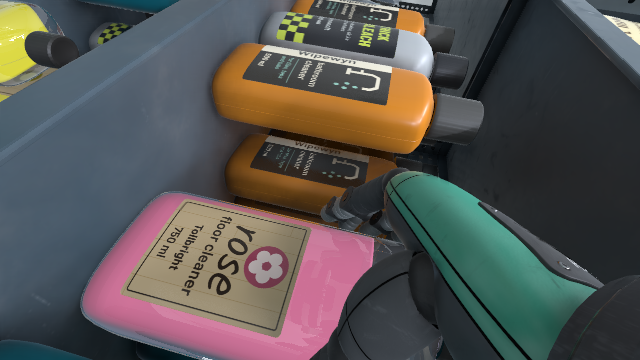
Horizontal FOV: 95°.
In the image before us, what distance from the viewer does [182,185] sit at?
0.786ft

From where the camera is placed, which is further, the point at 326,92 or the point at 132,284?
the point at 326,92

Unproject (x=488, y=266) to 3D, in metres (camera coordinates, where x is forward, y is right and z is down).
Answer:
(0.076, 0.043, 0.022)

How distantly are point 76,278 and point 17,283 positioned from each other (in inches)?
1.20

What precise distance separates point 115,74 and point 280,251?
13.1cm

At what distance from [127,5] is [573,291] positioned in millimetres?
538

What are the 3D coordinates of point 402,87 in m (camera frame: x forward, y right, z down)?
(0.242, 0.067, -0.075)

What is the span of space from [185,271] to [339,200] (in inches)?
3.89

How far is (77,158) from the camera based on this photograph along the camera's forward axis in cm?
14.4

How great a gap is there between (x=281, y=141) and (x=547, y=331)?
0.984ft

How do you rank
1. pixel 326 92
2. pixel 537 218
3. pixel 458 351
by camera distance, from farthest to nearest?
1. pixel 537 218
2. pixel 326 92
3. pixel 458 351

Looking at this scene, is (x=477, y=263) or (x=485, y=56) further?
(x=485, y=56)

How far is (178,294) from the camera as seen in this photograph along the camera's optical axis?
156mm

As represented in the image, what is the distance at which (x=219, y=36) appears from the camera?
0.246 metres

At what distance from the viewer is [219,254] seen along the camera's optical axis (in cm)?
17.1

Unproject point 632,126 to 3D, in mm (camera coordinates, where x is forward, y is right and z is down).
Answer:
(216, 228, -39)

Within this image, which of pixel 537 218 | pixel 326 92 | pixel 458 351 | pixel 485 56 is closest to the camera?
pixel 458 351

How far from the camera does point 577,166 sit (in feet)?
0.856

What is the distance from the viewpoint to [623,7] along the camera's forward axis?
1.340 feet

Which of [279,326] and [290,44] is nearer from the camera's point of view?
[279,326]

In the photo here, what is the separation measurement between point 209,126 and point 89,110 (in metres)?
0.118

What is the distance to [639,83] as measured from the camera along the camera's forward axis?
196 mm

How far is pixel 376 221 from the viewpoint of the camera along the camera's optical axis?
0.213m
